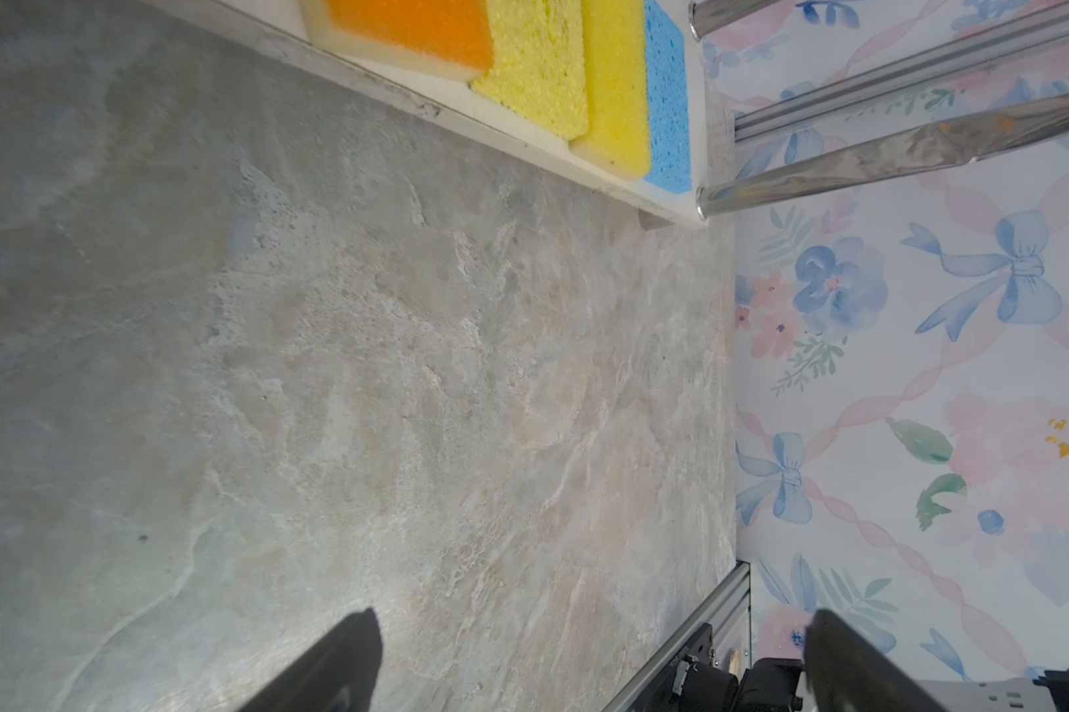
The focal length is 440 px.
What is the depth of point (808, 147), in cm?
75.4
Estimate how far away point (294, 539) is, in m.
0.206
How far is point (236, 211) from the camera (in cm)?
18.9
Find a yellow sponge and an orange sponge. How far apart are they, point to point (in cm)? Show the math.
Yellow sponge: at (612, 145), depth ≈ 27.5 cm
Orange sponge: at (409, 21), depth ≈ 16.3 cm
Offset in the image plane ≈ 8.0 cm
Depth offset = 27.5 − 16.3 = 11.2 cm
Straight-line distance = √(offset in the image plane² + depth offset²) = √(8.0² + 11.2²) = 13.8 cm
